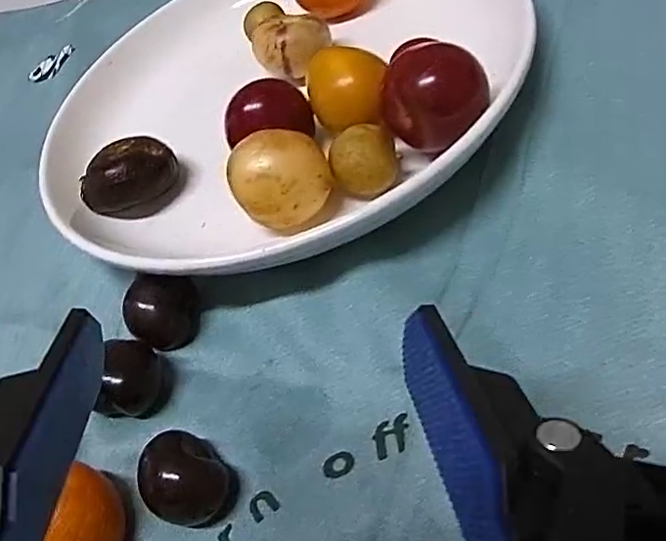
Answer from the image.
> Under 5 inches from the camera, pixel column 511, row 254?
no
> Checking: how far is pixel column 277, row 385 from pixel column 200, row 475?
They're about 1.7 inches apart.
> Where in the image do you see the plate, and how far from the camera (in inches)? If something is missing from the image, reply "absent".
column 152, row 82, 13.5 inches
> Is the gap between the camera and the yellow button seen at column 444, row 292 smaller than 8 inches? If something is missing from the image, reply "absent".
absent
